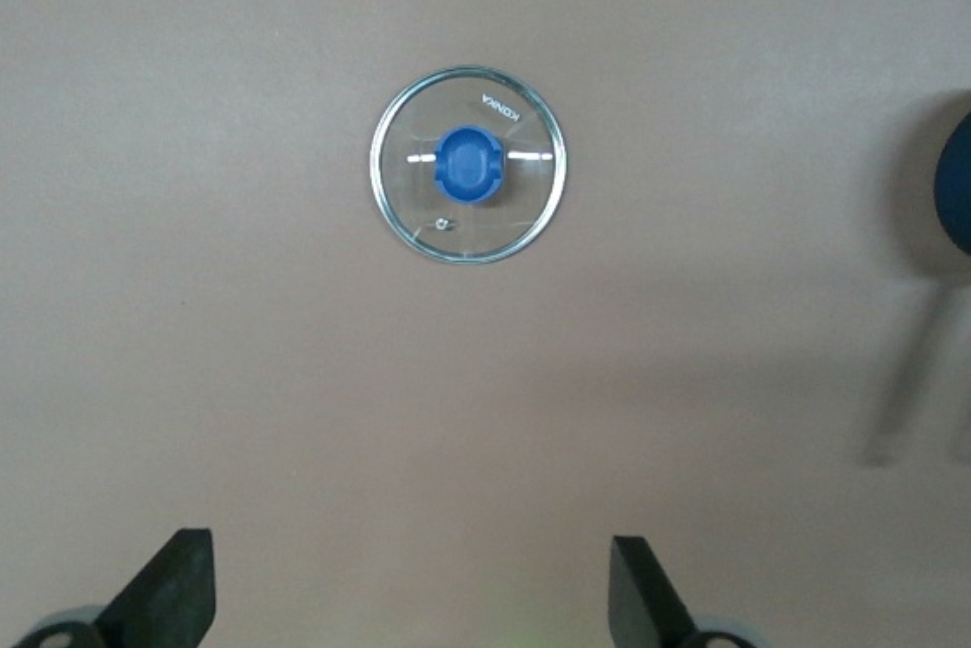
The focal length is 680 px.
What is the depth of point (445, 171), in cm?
54.8
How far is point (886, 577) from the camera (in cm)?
67.1
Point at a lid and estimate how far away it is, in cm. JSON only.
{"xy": [468, 160], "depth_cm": 54.7}
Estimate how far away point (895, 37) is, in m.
0.574
